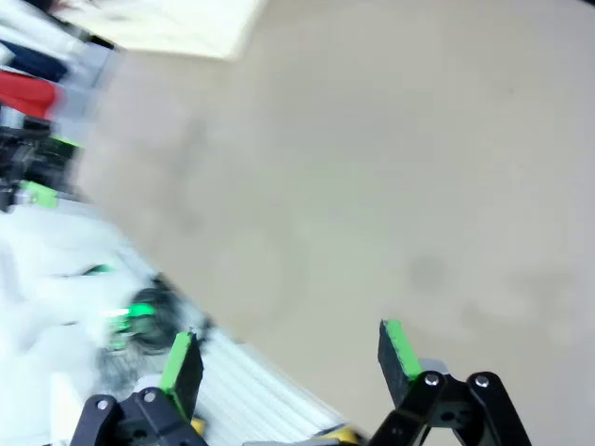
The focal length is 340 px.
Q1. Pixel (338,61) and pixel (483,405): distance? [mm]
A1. 401 millimeters

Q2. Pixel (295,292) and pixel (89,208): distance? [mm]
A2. 1876 millimeters

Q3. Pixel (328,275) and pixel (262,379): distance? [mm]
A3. 305 millimeters

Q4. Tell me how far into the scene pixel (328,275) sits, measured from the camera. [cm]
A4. 37.1 centimeters

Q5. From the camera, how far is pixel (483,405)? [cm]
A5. 7.9 centimeters

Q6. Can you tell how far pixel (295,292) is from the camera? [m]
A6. 0.388 meters

